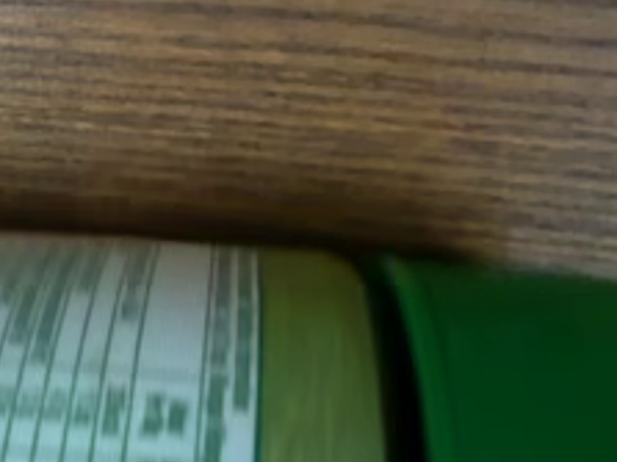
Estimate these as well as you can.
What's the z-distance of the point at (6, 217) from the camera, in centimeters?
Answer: 10.3 centimeters
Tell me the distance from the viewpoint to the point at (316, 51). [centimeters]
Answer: 9.6 centimeters
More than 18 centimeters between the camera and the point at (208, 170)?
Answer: No
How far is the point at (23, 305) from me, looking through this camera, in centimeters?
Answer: 7.2 centimeters
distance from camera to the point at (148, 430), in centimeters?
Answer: 6.4 centimeters
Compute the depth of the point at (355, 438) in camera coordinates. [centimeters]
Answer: 6.8 centimeters
